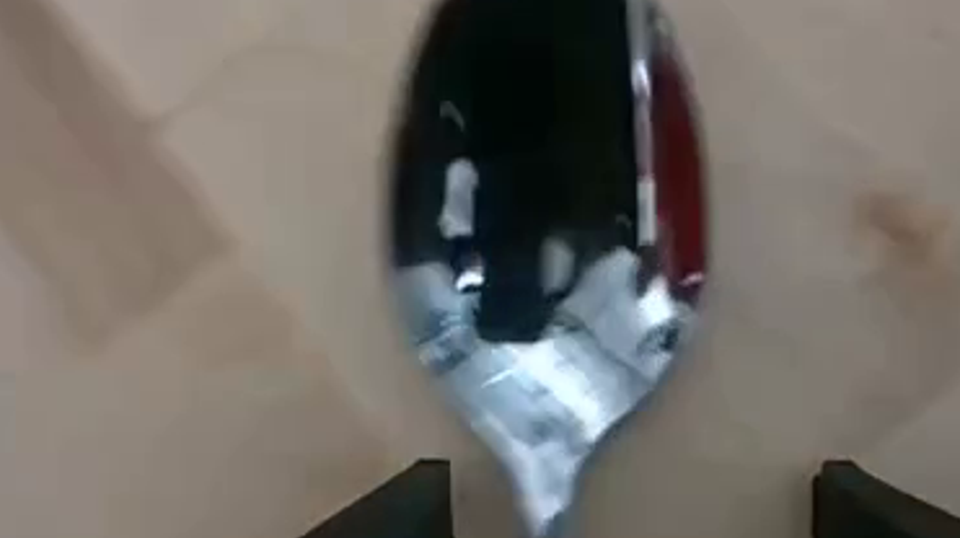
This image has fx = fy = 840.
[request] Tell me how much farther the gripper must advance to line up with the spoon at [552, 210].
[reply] 0.006 meters
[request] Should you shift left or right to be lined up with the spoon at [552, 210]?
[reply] left
